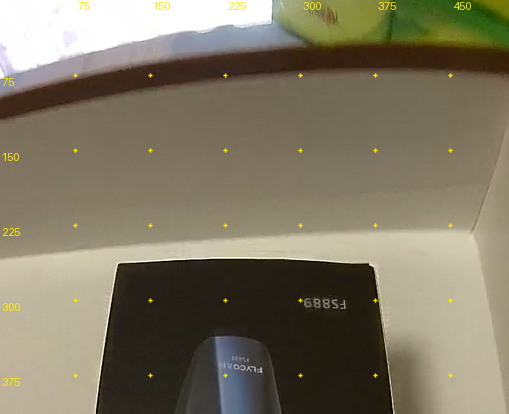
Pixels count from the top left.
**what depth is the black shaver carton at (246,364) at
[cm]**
11.3

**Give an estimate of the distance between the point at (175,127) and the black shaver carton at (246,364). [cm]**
12.8

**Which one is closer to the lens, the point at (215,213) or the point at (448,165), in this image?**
point at (448,165)

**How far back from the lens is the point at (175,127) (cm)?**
21.6

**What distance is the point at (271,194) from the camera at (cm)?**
24.8

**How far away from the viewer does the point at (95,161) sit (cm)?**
23.1

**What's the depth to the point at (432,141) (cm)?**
21.4

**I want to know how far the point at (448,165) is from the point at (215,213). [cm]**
11.6

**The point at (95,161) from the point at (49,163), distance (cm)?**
2.4

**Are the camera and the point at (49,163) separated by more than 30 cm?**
No.

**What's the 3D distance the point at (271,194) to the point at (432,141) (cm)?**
8.0

